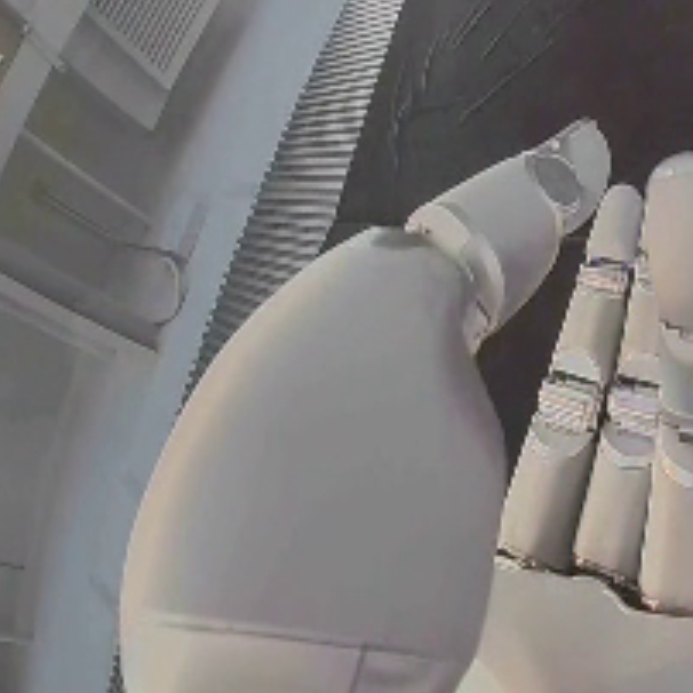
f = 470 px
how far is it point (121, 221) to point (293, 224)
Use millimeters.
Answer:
roughly 971 mm
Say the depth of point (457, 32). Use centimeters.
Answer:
roughly 106.0 cm
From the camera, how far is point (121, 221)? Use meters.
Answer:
roughly 1.817 m
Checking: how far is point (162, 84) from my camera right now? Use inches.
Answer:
roughly 71.0 in
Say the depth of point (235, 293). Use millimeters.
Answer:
roughly 1357 mm
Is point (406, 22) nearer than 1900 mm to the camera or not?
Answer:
yes
